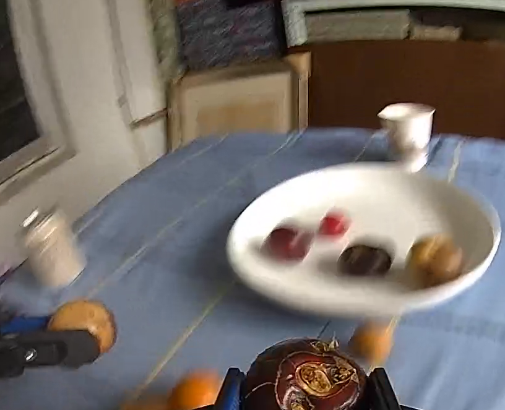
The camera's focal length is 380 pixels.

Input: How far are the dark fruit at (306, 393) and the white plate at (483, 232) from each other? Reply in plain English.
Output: Just about 12 in.
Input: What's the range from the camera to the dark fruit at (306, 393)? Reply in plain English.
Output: I'd say 4 in.
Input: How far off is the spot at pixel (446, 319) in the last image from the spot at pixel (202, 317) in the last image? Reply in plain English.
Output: Around 8 in, point to point.
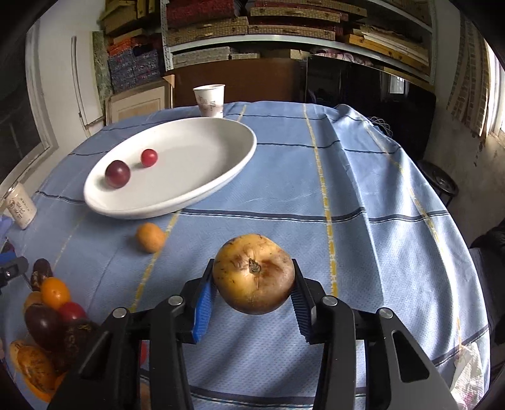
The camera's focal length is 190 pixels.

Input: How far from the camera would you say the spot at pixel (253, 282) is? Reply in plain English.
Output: I'd estimate 4 in.
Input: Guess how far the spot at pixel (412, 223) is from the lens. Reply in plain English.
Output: The spot at pixel (412, 223) sits about 7 in away.
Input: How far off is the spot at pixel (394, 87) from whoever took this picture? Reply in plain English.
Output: Roughly 60 in from the viewpoint.
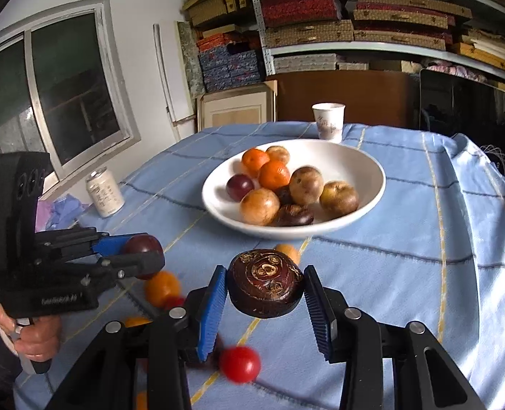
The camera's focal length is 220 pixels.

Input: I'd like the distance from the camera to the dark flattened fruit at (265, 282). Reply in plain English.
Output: It's about 4 in away.
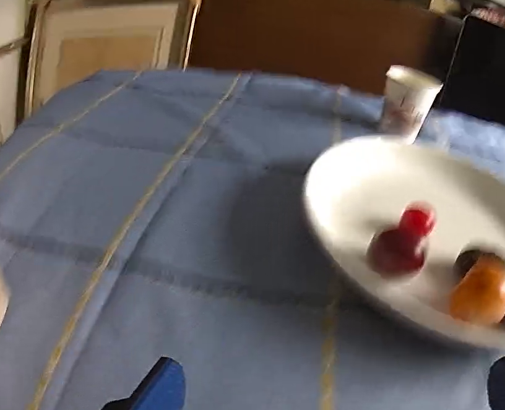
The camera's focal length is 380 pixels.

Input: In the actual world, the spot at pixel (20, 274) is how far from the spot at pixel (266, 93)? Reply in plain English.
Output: ~16 in
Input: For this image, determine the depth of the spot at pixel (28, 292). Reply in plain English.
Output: Close to 9 in.
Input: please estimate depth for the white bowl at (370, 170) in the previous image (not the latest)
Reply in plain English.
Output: Estimated at 11 in.
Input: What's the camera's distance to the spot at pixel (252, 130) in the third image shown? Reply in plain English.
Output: It's about 25 in away.
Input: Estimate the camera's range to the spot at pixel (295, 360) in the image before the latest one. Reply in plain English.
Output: Roughly 5 in from the viewpoint.
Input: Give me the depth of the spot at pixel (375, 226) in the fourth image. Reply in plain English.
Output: About 12 in from the camera.
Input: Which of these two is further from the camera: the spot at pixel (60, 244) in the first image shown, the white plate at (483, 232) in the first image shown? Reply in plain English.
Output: It would be the spot at pixel (60, 244) in the first image shown.
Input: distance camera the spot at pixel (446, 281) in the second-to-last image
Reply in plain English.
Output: Around 6 in.
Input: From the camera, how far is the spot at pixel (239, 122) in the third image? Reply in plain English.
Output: The depth is 57 in.
